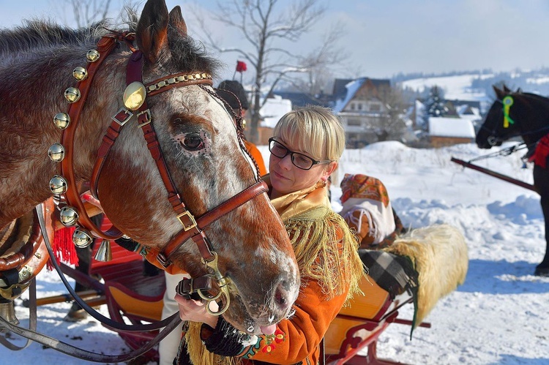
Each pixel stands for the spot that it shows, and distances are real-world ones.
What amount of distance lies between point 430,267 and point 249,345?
1.89 m

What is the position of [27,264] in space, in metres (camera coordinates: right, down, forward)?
(-1.06, 0.35, 1.87)

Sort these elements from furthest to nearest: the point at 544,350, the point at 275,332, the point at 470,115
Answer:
the point at 470,115 → the point at 544,350 → the point at 275,332

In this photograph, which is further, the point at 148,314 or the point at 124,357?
the point at 148,314

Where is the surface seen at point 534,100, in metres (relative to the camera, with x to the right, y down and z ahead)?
(3.96, -1.25, 6.65)

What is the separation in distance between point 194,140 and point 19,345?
3.00 m

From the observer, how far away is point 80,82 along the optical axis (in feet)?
4.64

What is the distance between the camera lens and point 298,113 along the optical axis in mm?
1992

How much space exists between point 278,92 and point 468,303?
57140 mm

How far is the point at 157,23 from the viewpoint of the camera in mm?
1314

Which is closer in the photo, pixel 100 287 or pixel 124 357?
pixel 124 357

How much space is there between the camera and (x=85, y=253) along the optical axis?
4.27 m

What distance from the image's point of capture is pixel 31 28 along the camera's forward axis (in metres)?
1.79

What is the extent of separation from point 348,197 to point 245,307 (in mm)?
2117

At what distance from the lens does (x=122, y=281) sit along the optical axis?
368 cm

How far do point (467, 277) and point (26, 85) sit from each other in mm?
5681

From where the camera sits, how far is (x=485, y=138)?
751 cm

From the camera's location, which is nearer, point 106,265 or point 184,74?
point 184,74

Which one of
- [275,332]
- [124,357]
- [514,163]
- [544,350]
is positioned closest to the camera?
[275,332]

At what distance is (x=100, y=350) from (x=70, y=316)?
2.27 ft

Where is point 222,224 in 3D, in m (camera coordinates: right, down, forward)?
(-0.16, 0.13, 1.32)

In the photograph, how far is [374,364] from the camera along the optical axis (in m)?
3.32

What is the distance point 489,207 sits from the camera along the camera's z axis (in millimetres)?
9336
